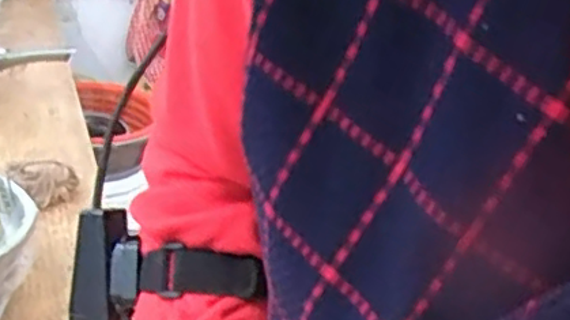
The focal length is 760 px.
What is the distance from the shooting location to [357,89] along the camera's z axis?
240mm

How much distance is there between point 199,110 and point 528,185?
170 mm

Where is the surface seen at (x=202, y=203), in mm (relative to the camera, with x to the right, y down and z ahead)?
(-40, 21, 362)

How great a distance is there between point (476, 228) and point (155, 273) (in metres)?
0.197

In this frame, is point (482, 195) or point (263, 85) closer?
point (482, 195)

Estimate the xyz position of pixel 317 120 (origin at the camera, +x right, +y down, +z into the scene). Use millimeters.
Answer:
(10, -12, 245)

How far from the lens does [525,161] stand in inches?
8.16

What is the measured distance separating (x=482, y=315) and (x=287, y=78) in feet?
0.299

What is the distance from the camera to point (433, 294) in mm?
227

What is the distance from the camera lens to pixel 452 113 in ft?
0.727

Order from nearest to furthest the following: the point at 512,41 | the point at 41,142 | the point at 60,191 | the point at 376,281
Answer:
1. the point at 512,41
2. the point at 376,281
3. the point at 60,191
4. the point at 41,142

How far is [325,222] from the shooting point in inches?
9.73

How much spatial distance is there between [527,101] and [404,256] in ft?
0.190

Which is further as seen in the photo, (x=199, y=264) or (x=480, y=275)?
(x=199, y=264)

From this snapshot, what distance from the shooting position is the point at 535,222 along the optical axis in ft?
0.691

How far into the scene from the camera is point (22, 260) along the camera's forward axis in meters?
0.708

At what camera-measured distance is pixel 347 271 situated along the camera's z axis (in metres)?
0.244

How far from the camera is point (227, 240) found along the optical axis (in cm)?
36.6

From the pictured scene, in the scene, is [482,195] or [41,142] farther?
[41,142]

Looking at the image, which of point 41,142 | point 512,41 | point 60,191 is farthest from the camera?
point 41,142

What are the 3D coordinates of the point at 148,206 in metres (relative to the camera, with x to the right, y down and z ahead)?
(-0.068, 0.023, 0.374)

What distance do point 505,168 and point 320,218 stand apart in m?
0.061
